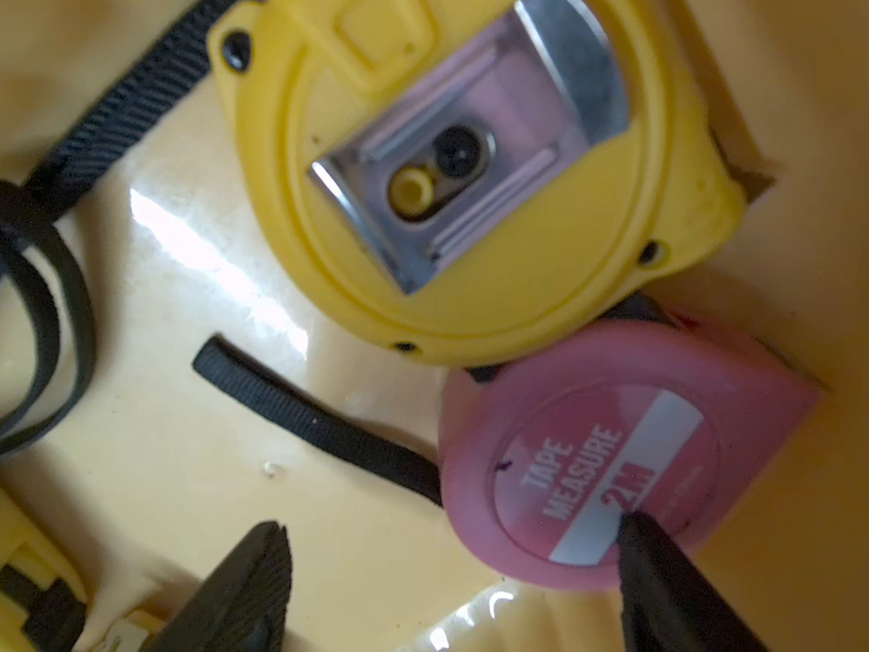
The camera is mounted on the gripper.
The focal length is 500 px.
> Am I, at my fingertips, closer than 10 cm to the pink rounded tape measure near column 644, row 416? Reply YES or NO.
YES
